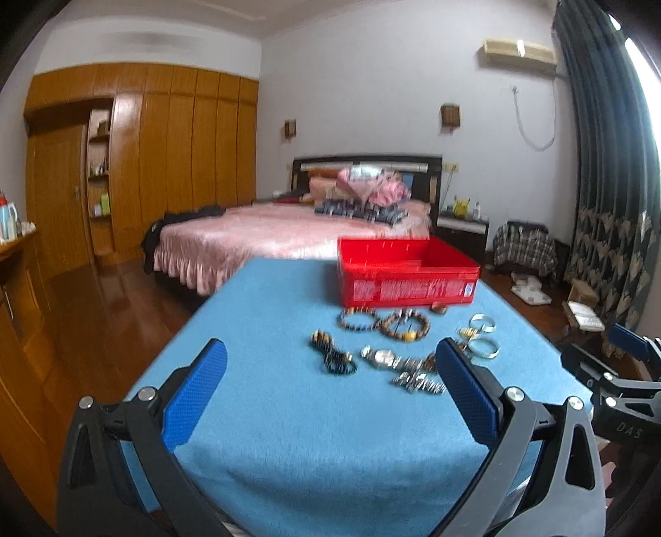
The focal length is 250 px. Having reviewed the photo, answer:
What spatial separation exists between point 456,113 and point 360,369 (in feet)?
8.726

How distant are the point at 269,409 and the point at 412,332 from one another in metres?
0.208

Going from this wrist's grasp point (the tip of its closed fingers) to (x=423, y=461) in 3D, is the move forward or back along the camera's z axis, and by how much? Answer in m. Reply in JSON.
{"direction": "forward", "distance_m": 0.025}

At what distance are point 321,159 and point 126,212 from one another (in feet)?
8.223

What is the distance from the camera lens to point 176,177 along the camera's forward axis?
2.636m

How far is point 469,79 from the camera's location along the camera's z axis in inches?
69.16

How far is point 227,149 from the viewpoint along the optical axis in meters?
3.180

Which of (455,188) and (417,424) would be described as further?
(455,188)

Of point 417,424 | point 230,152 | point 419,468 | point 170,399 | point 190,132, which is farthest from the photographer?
point 230,152

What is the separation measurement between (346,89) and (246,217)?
216.8cm

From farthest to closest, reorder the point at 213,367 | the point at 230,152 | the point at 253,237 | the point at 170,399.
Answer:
1. the point at 230,152
2. the point at 253,237
3. the point at 213,367
4. the point at 170,399

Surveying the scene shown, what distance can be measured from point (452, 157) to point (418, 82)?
3.073 feet

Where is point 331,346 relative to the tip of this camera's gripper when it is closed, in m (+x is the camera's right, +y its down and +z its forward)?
(-0.001, 0.056, 0.169)

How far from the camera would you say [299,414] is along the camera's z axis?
20.9 centimetres

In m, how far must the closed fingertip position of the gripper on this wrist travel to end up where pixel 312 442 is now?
0.122

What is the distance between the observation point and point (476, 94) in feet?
5.866

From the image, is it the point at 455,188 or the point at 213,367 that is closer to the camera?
the point at 213,367

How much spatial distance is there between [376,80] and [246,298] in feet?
9.867

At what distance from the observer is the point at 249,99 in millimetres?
3172

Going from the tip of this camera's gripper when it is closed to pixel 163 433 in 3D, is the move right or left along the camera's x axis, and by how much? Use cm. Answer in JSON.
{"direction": "left", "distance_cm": 5.0}

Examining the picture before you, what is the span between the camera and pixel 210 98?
264.9 centimetres

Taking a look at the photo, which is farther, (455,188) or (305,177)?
(305,177)

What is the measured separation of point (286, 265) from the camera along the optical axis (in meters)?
0.614

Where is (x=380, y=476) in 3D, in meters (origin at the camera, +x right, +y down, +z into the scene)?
(0.037, 0.158, 0.147)

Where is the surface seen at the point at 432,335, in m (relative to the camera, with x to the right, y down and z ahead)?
(0.142, 0.090, 0.332)

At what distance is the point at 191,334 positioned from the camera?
0.320 m

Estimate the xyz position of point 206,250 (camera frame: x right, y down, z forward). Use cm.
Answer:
(-61.2, -10.2, 113.3)
